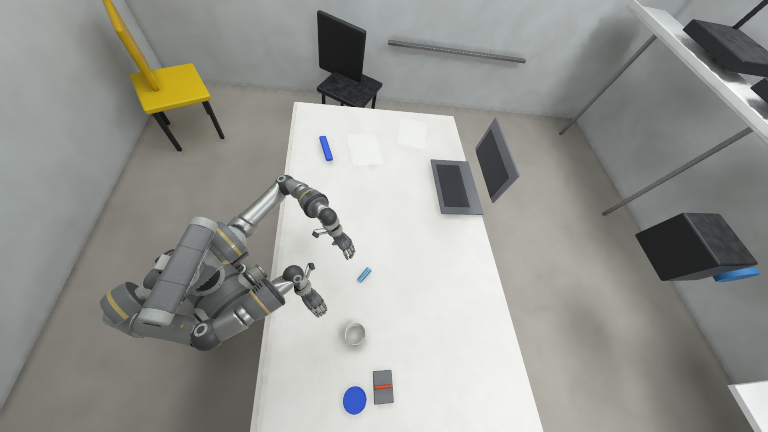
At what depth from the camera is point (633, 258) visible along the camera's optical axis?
2.819m

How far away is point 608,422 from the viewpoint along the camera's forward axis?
201.0 cm

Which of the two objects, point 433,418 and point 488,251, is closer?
point 433,418

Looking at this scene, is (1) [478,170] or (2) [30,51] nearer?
(2) [30,51]

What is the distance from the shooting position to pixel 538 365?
2.128 metres

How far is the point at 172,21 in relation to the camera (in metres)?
2.506

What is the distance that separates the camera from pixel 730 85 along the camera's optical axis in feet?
6.353

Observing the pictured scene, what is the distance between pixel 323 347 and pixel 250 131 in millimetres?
2392

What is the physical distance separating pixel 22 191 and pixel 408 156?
2366mm

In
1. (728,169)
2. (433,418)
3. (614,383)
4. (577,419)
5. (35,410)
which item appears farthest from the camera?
(728,169)

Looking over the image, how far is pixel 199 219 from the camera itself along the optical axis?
931 millimetres

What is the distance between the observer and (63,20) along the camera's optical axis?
1823 millimetres

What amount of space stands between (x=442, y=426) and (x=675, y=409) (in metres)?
2.311

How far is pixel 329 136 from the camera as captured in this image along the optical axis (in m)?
1.954

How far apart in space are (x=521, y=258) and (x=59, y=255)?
3583 mm

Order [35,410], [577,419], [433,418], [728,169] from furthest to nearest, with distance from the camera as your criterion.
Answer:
1. [728,169]
2. [577,419]
3. [35,410]
4. [433,418]

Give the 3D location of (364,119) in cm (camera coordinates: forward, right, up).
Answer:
(210.2, -15.1, 74.8)

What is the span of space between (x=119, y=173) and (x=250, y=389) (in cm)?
212.0

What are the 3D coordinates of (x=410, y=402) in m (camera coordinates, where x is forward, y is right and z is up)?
(1.235, 0.121, -0.849)

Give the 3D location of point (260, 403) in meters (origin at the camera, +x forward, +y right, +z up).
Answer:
(1.144, -0.521, -0.790)

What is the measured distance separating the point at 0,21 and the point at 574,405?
4341 millimetres

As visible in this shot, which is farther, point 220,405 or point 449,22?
point 449,22

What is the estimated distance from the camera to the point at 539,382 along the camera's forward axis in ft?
6.783
